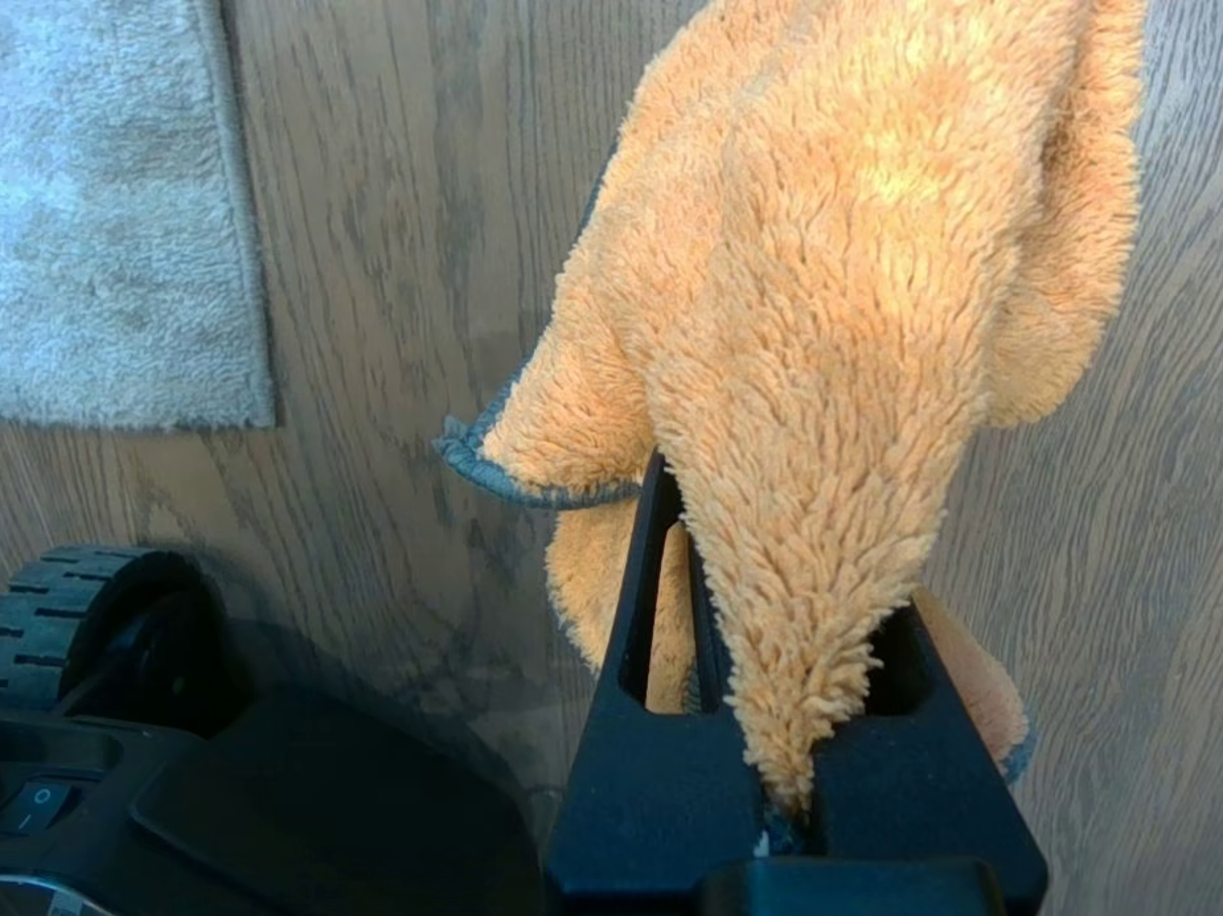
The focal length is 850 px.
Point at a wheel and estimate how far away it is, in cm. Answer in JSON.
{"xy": [83, 592], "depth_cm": 42.8}
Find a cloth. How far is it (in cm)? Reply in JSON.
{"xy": [48, 282], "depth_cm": 42.9}
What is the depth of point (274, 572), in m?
0.52
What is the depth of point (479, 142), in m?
0.41
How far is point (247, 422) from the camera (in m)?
0.47
